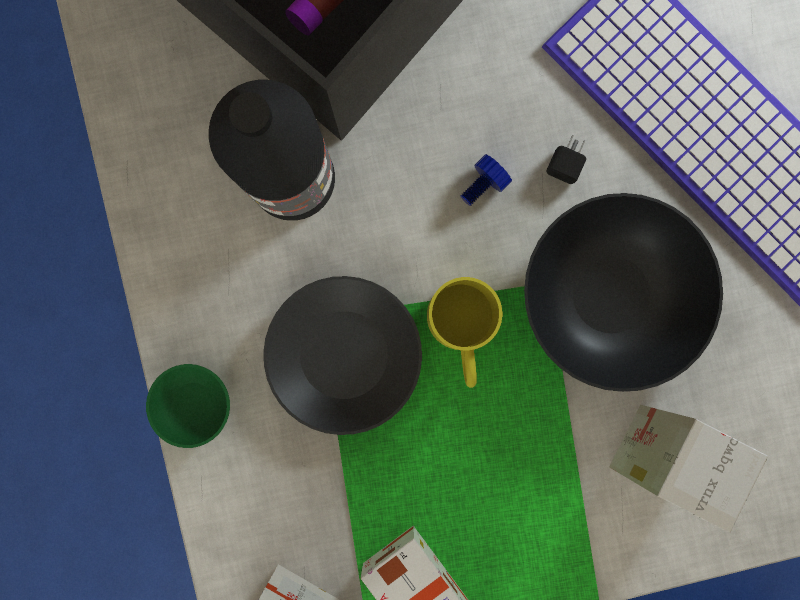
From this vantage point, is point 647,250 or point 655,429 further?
point 647,250

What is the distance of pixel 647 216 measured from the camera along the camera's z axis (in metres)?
1.06

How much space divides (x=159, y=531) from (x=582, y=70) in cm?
124.2

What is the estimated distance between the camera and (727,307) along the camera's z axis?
1.09 metres

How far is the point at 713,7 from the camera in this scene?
1.11 metres

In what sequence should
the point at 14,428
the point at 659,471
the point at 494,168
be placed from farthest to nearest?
the point at 14,428 → the point at 494,168 → the point at 659,471

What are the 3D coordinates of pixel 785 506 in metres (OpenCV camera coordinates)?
(0.389, 0.208, 1.085)

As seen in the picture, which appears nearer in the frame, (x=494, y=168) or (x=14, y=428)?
(x=494, y=168)

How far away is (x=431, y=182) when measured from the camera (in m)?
1.10

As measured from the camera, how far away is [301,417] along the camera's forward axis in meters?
1.06

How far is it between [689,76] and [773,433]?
37.1 cm

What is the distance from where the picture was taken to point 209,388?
1.09m

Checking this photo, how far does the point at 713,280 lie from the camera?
40.83 inches

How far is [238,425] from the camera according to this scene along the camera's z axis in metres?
1.09

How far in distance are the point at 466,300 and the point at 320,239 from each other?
161 mm

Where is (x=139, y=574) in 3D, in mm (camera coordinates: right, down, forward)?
(-470, 496, 1943)

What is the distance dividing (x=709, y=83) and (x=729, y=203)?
0.12 meters
